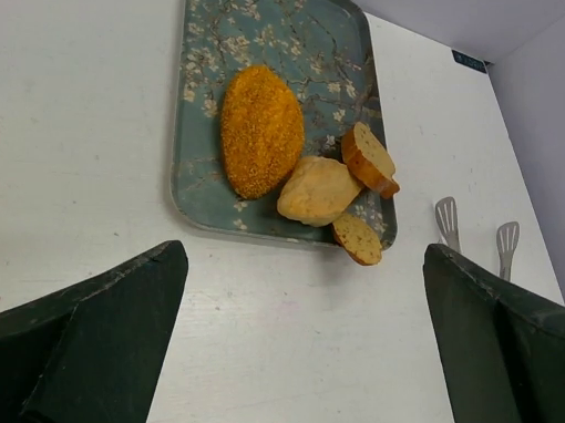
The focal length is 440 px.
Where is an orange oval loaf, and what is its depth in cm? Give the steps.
Pixel: (262, 113)
Edge pixels: (221, 134), (302, 128)
Size in pixels = √((302 − 221)² + (134 − 128)²) = 81 px
Real size ≈ 9.4 cm
Distance = focal length × real size / size in pixels = 440 × 9.4 / 81 = 51.1 cm
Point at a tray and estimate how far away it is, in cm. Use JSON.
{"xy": [252, 13], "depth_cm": 61.4}
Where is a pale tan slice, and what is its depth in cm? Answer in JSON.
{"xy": [360, 240], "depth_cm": 51.4}
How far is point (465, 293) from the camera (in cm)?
10.6
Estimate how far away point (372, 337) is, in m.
0.535
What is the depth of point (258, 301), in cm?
47.0
